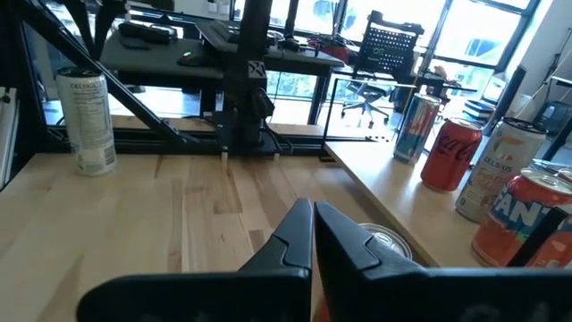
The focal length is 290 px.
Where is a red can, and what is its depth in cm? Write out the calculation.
Position in the image: (459, 137)
Opposite edges: (434, 189), (467, 121)
Apparent size = √((467 − 434)² + (189 − 121)²) = 76 px
Real size ≈ 12.8 cm
Depth = focal length × real size ÷ apparent size = 290 × 12.8 ÷ 76 = 48.8 cm
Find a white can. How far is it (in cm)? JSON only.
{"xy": [82, 85], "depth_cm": 38.4}
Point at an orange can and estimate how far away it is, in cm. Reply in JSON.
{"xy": [552, 256], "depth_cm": 35.3}
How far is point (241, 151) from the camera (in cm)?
57.2
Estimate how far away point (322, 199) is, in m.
0.511
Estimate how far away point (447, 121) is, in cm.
48.2
